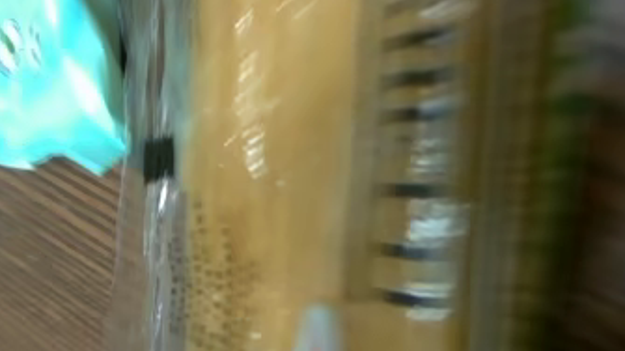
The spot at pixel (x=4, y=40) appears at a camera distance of 14 centimetres.
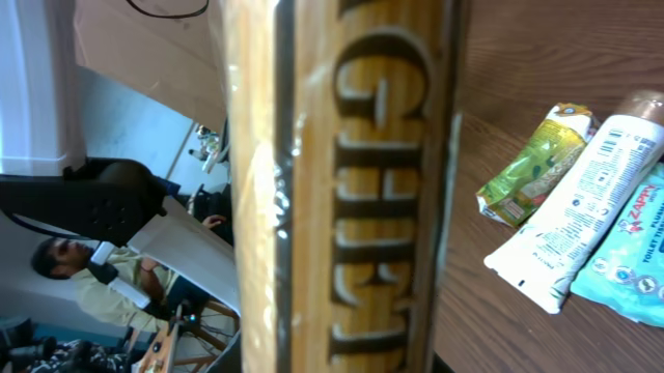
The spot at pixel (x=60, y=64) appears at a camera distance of 29 centimetres.
